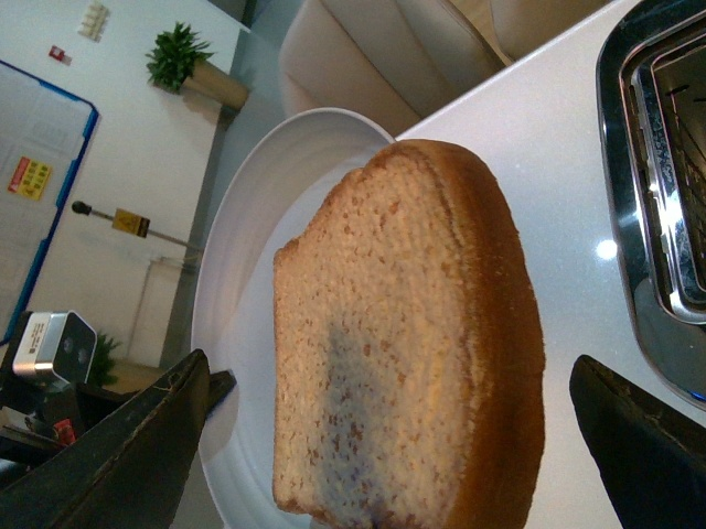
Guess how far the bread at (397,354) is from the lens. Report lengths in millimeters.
around 105 millimeters
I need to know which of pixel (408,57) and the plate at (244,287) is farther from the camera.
pixel (408,57)
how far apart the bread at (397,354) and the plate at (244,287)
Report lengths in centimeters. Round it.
around 20 centimeters
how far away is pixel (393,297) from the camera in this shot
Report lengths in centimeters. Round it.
around 11 centimeters
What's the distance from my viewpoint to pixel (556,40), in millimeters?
around 551 millimeters
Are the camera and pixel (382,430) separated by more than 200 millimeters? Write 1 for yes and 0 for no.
0
